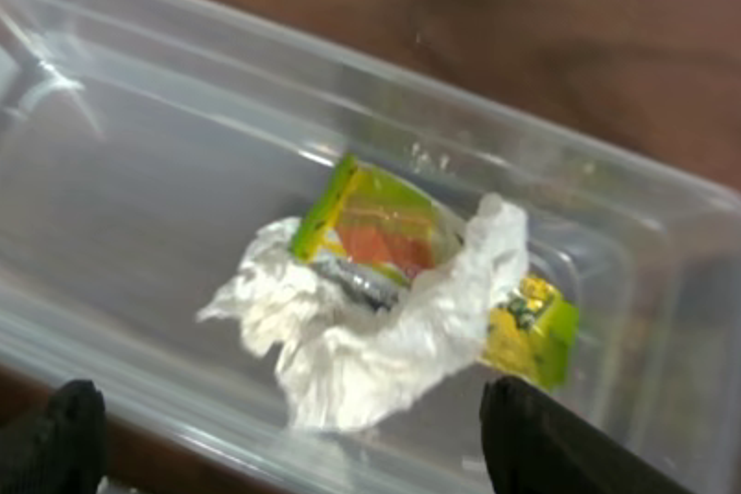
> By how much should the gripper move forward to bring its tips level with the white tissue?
About 117 mm
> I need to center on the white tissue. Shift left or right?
Right
